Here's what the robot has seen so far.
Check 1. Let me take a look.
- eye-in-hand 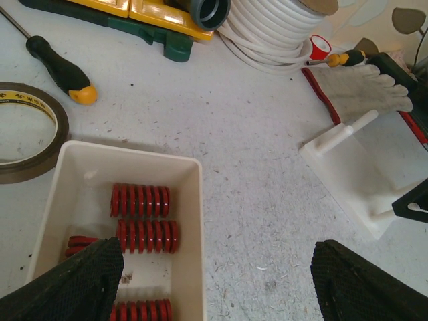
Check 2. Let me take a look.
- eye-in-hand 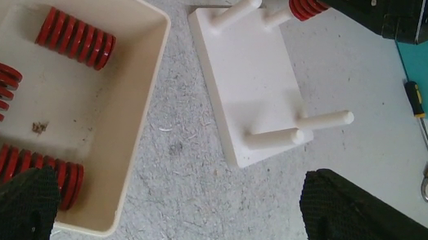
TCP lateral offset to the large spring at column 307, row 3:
11.9cm to the right
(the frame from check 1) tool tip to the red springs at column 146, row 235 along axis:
10.3cm
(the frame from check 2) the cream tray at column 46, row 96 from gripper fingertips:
16.8cm
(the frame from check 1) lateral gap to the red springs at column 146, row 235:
6.4cm to the left
